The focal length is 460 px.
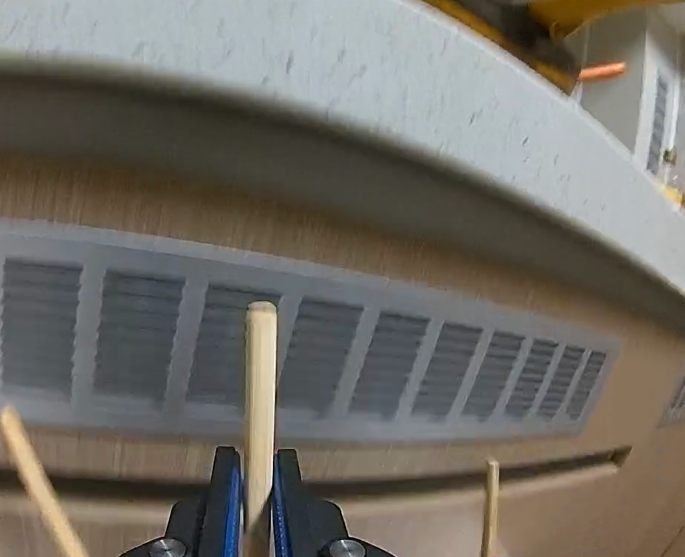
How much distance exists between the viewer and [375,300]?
0.589 feet

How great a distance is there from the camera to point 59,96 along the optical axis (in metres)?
0.111

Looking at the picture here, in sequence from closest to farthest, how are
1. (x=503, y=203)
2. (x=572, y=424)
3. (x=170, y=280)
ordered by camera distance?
(x=170, y=280) < (x=503, y=203) < (x=572, y=424)

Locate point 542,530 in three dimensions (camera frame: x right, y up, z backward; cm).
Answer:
(18.5, -20.5, -32.8)

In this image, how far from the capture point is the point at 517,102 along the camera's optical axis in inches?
6.10

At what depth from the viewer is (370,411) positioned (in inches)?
7.66

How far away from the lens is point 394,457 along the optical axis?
21.1 centimetres

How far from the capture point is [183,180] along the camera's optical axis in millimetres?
136

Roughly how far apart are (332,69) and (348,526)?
0.214m

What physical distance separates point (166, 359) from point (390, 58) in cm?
12.4

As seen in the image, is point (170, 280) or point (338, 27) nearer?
point (338, 27)

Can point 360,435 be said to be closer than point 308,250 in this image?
No

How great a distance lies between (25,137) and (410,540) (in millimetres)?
283

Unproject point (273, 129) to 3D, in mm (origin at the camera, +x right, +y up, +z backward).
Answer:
(-21, 49, -144)

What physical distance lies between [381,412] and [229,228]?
4.19 inches

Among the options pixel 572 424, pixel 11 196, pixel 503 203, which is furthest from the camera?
pixel 572 424

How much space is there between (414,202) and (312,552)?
13.3cm

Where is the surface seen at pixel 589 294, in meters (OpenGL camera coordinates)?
(0.149, -0.005, -0.247)

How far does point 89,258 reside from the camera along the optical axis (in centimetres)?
12.8

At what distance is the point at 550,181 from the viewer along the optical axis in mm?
173

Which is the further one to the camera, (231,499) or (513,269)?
(513,269)

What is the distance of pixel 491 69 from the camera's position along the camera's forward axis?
14.6cm
